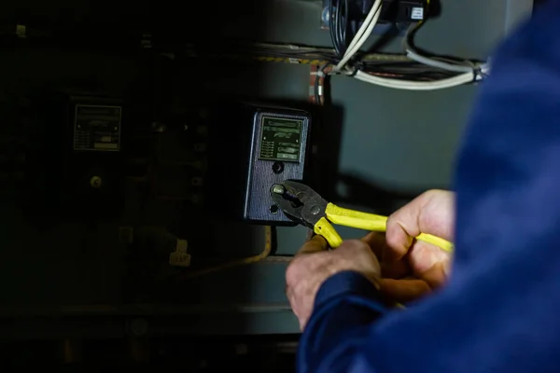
**Question:** In the actual world, the spot at x=86, y=131 is how far from the yellow rubber grip at x=374, y=224?
**Answer:** I get 12.7 in.

**Question:** In the actual world, the wire cutter at x=330, y=213 is how far from the spot at x=11, y=185?
**Answer:** I get 14.0 in.

**Question:** In the actual world, the spot at x=185, y=94 is how far from the spot at x=314, y=105?
**Answer:** I get 6.1 in.

**Question:** Looking at this photo, what's the depth of the wire cutter?
**Answer:** Around 40.6 in.

